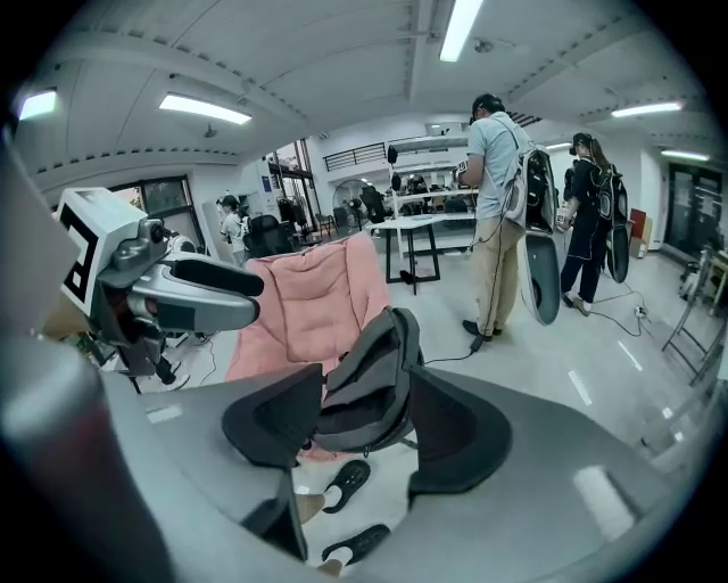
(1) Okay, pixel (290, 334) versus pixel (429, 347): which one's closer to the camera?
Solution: pixel (290, 334)
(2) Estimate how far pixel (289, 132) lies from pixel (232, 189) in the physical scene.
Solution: 1791 millimetres
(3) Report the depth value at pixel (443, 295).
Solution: 1718 millimetres
